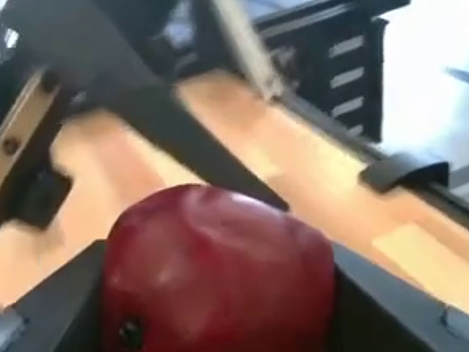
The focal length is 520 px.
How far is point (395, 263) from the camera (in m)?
0.299
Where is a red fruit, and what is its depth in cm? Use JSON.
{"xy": [220, 269], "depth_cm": 7.5}
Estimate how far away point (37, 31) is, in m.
0.118
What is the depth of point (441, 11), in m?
3.006
